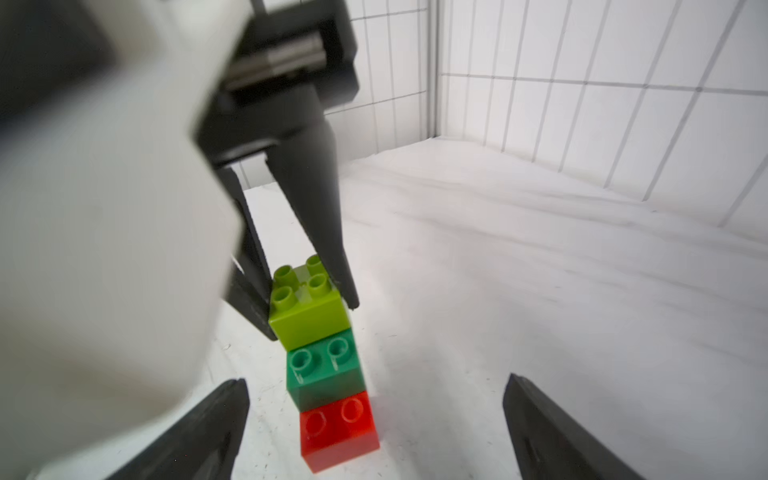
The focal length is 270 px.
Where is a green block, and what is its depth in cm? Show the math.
Pixel: (324, 365)
Edges: (286, 384), (358, 359)
Size in the image = sqrt((358 - 286)^2 + (384 - 359)^2) = 76 px
Real size ≈ 3.3 cm
Distance from the camera = focal length * real size / size in the image = 270 * 3.3 / 76 = 11.7 cm
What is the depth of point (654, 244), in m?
0.31
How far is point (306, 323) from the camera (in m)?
0.12
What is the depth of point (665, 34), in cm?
31.1
